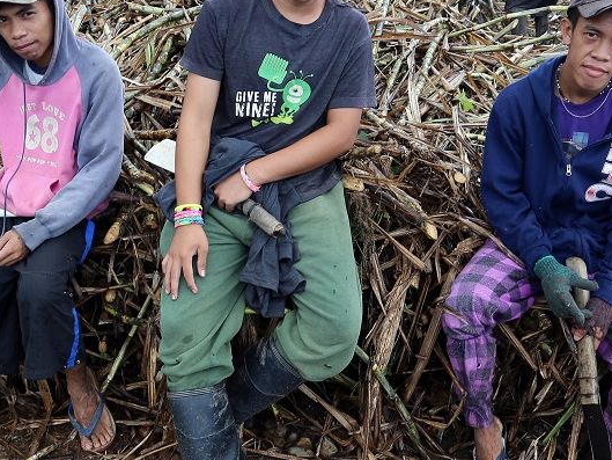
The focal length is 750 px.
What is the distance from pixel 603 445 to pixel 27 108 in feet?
6.99

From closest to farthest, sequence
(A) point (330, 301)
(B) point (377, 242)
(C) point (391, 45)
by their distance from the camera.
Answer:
(A) point (330, 301)
(B) point (377, 242)
(C) point (391, 45)

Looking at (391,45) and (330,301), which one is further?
(391,45)

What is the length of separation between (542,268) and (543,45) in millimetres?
2163

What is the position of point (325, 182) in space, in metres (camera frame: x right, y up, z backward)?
(0.06, 0.15, -2.43)

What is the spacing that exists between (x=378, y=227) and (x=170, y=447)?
1050 millimetres

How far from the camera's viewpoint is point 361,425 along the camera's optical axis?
8.25 ft

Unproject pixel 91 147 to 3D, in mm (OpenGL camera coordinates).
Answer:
(-702, 267, -2402)

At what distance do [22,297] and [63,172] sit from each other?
17.5 inches

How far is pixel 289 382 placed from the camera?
2.33 m

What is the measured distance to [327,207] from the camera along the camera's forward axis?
239 cm

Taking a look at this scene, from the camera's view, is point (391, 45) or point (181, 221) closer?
point (181, 221)

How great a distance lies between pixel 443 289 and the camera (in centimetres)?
255

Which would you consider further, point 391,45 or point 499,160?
point 391,45

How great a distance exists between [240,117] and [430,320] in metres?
0.95

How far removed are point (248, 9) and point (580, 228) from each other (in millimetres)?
1274

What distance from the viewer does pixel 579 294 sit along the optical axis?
7.61ft

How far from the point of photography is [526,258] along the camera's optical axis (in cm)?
238

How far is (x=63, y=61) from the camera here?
243 cm

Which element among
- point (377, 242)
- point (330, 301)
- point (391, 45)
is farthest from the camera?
point (391, 45)

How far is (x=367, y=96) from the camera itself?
2373 millimetres

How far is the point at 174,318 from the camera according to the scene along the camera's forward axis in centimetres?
220

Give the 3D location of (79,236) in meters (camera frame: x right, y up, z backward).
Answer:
(-0.76, -0.02, -2.45)
